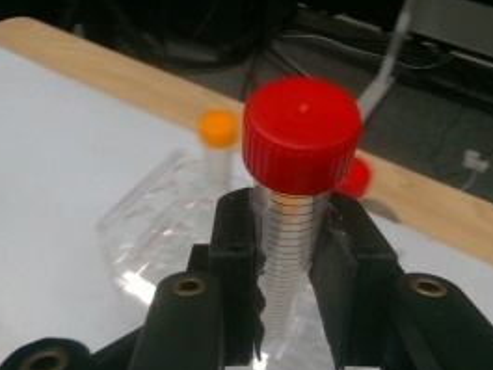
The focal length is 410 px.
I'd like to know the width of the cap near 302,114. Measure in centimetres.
1.7 centimetres

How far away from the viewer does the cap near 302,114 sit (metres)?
0.060 metres

